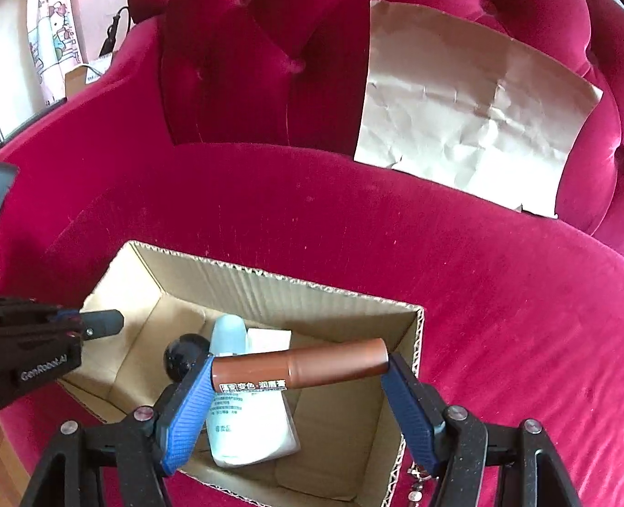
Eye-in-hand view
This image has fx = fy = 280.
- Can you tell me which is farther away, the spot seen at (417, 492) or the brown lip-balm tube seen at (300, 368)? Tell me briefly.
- The spot seen at (417, 492) is further.
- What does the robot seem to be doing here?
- Moving a tube into or out of a box
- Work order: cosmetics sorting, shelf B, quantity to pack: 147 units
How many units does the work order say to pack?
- 147 units
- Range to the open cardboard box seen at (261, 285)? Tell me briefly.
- Looks like 170 millimetres.
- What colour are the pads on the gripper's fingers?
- Blue
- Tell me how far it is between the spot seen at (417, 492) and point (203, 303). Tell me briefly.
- About 215 millimetres, straight-line.
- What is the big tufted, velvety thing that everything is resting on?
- A sofa
